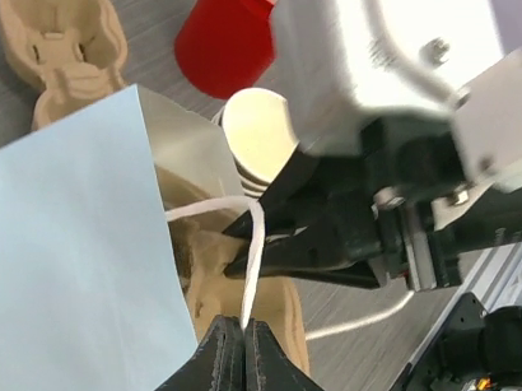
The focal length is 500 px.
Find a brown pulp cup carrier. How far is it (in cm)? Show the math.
Location: (60, 26)
Edge pixels: (7, 60), (117, 17)
Size in the image = √((117 - 7)² + (60 - 17)²) = 118 px
Real size ≈ 11.1 cm
Distance = focal length × real size / size in the image = 500 × 11.1 / 118 = 47.0 cm
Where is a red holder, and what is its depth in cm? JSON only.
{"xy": [223, 45], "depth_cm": 51.7}
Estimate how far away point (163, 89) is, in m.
0.556
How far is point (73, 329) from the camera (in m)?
0.235
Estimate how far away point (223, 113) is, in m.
0.408
